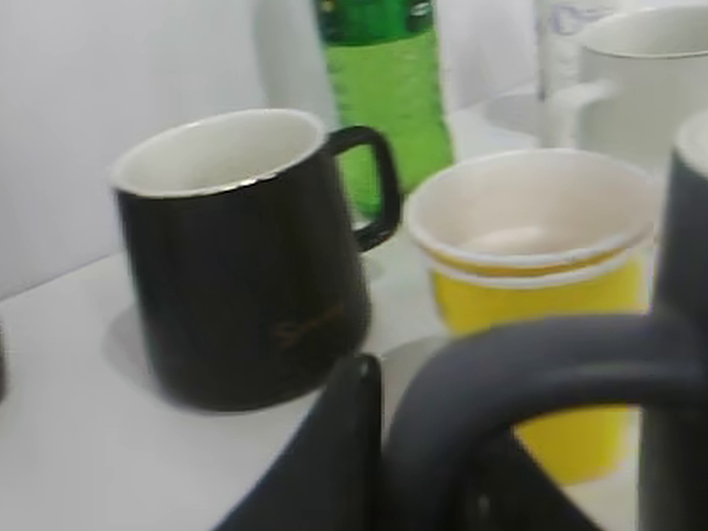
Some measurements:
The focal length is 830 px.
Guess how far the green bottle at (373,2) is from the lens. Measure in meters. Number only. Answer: 0.378
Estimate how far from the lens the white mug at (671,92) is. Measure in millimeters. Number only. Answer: 331
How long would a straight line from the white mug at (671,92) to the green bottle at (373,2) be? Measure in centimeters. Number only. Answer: 13.8
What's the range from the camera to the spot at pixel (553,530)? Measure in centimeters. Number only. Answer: 7.7
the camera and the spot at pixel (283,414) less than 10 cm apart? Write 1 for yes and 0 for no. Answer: 0
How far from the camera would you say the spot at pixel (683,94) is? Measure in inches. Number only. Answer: 13.0
